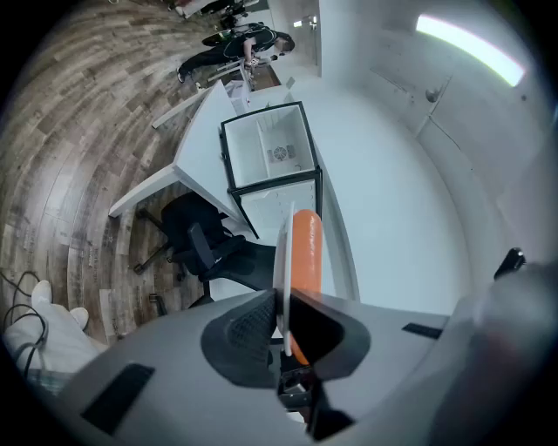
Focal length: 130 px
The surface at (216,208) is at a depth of 83.4 cm.
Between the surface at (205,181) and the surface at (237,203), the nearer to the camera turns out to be the surface at (205,181).
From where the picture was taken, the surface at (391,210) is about 103.1 cm away.
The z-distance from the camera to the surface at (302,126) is 61.1 cm.
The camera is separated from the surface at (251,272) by 85.6 cm.
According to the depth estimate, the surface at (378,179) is 117.7 cm from the camera.
